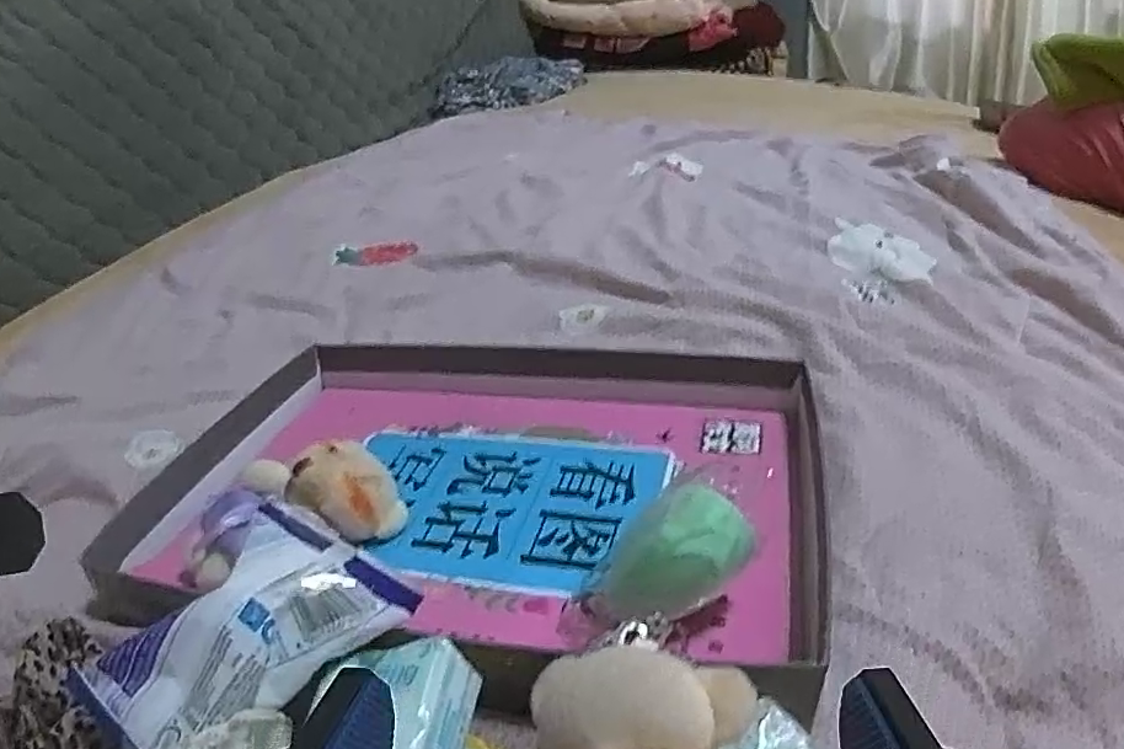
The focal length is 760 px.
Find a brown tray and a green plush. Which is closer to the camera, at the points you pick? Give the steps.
Brown tray: pixel (563, 363), depth ≈ 42.9 cm
Green plush: pixel (680, 554), depth ≈ 25.8 cm
Comparison: 25.8 < 42.9
Answer: green plush
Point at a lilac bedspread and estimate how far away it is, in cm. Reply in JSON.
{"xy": [1006, 498], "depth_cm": 33.7}
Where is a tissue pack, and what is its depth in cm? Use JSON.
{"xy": [416, 732], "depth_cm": 18.9}
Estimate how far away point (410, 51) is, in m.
1.227
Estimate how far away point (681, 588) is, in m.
0.260
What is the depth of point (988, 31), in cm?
213.0
